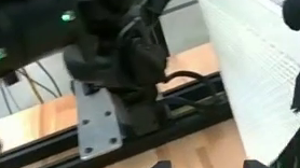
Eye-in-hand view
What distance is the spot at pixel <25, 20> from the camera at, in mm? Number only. 254
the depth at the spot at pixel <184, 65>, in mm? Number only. 514
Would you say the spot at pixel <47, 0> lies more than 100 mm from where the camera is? Yes
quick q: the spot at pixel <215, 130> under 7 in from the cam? No
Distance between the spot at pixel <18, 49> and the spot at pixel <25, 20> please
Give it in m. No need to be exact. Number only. 0.02
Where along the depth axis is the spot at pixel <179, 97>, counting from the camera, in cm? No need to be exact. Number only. 44
